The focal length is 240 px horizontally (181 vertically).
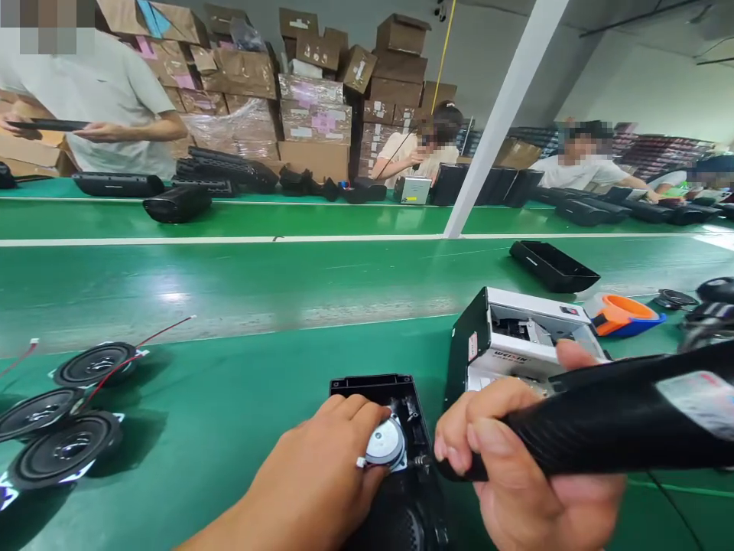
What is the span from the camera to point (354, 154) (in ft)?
10.052

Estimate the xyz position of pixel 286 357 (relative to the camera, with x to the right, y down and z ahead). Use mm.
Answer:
(-113, 155, 346)

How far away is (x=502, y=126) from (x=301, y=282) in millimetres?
681

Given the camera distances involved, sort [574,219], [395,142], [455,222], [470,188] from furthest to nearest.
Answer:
[395,142], [574,219], [455,222], [470,188]

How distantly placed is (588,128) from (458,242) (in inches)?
57.39

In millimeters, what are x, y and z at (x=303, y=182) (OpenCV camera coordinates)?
(-280, -550, 1084)

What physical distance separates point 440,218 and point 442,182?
226mm

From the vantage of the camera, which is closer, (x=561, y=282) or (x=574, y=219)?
(x=561, y=282)

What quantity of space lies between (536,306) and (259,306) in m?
0.447

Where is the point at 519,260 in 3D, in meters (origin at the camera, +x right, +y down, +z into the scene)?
(0.430, -0.057, 0.665)

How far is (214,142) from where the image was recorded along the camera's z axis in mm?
2575

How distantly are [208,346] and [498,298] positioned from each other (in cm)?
42.8

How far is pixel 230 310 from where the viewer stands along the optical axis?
0.445 meters

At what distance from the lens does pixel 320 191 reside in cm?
108.7

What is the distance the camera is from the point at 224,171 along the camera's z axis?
38.91 inches

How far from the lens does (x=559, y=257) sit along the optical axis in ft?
2.028

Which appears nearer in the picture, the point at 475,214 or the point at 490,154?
the point at 490,154

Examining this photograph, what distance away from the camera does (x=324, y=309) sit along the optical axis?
0.461m

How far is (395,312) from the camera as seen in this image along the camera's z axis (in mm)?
465

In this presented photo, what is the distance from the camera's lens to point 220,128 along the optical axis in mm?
2460

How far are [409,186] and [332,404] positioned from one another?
3.541ft

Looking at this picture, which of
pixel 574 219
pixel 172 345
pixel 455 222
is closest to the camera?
pixel 172 345

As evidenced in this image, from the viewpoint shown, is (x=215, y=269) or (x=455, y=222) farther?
(x=455, y=222)
